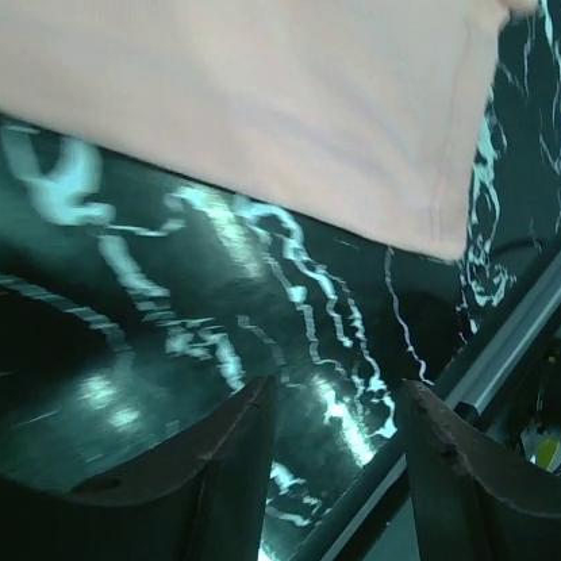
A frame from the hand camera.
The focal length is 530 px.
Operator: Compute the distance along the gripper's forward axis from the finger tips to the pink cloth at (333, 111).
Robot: 12 centimetres
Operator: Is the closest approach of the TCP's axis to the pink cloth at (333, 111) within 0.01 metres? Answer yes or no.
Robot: no
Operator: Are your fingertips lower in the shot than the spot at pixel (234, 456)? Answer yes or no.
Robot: no
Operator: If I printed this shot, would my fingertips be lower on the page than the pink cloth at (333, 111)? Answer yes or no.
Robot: yes
